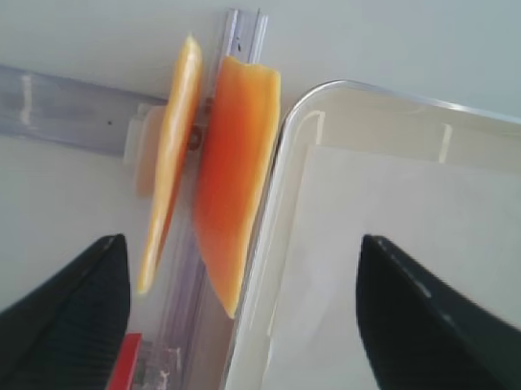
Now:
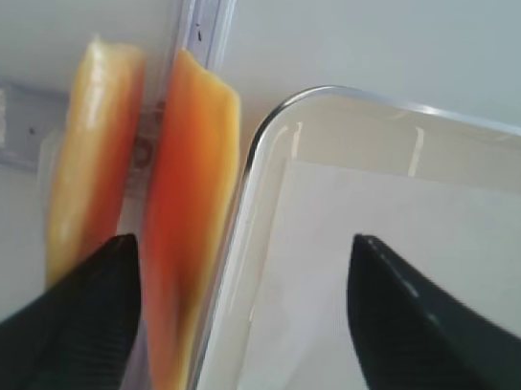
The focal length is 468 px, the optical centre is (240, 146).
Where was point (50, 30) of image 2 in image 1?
[126, 44]
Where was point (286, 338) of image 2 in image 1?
[311, 298]
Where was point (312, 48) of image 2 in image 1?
[327, 54]
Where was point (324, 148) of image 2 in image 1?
[338, 135]
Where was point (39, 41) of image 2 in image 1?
[118, 53]
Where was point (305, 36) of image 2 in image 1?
[321, 46]
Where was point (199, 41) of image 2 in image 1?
[239, 51]
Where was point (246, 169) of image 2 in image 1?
[276, 151]
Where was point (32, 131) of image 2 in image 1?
[109, 123]
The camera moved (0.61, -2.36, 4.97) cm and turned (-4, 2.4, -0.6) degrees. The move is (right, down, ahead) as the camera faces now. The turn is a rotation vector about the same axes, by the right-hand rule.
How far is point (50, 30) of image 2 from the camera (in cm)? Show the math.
Same point in image 1: (126, 44)
Lens distortion: small
Without the rotation = (126, 44) rotated by (4, -2.4, 0.6) degrees = (104, 6)
Shift in x = 104 − 50 = 54 px
Pixels from centre = 104 − 240 = -136 px
Depth = (focal length × move right − pixels from centre × move ahead) / shift = (468 × 0.61 − (-136) × 4.97) / 54 = (285.48 − (-675.92)) / 54 = 961.4 / 54 = 17.8 cm
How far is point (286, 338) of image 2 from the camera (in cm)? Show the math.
Same point in image 1: (311, 298)
Lens distortion: small
Without the rotation = (311, 298) rotated by (4, -2.4, 0.6) degrees = (288, 263)
Shift in y = 263 − 338 = -75 px
Pixels from centre = 263 − 146 = 117 px
Depth = (focal length × move down − pixels from centre × move ahead) / shift = (468 × (-2.36) − 117 × 4.97) / (-75) = (-1104.48 − 581.49) / (-75) = -1685.97 / (-75) = 22.5 cm
